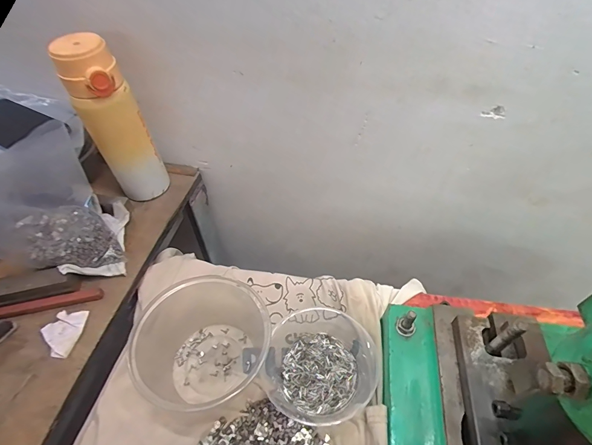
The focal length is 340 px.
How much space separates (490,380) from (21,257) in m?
0.535

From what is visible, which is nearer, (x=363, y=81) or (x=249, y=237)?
(x=363, y=81)

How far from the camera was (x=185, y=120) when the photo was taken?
509 mm

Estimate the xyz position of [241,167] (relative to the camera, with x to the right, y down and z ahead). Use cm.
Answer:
(-9.1, -9.2, 57.6)

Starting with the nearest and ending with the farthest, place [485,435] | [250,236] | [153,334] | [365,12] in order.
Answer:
1. [485,435]
2. [365,12]
3. [153,334]
4. [250,236]

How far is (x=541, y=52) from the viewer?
0.335 metres

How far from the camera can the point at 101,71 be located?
0.373 metres

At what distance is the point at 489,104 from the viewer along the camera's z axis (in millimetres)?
386

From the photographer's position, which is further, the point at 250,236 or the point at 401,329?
the point at 250,236

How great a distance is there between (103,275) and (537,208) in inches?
23.77

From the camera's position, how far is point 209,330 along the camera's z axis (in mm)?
439

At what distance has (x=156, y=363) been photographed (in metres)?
0.397

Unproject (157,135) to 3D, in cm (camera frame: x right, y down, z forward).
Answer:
(-20.0, -12.6, 49.5)

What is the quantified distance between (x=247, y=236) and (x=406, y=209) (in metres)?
0.313

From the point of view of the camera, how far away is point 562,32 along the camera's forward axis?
318mm

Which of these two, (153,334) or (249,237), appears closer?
(153,334)

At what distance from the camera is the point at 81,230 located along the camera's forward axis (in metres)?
0.430

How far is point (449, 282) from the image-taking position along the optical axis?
0.677 meters

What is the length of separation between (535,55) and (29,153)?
1.755 feet

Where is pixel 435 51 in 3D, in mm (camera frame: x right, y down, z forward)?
(143, -175, 351)

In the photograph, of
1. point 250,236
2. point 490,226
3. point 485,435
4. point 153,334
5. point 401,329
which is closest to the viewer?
point 485,435

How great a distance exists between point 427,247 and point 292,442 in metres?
0.401

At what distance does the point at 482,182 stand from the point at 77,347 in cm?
55.0
